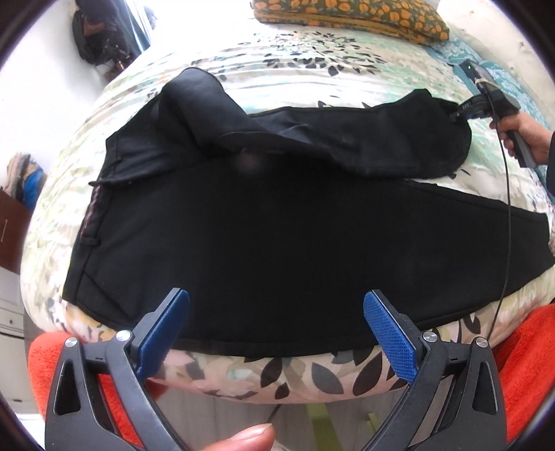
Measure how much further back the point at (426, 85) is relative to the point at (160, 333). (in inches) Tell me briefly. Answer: By about 12.5 in.
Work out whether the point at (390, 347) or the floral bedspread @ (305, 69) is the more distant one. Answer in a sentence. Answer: The floral bedspread @ (305, 69), it's more distant.
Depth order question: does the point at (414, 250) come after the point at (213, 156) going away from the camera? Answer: no
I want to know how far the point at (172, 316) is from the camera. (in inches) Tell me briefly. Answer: Somewhere near 3.4 in.
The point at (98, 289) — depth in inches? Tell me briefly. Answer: Around 7.7 in.
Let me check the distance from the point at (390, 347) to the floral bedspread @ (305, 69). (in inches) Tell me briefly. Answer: Just about 21.0 in.
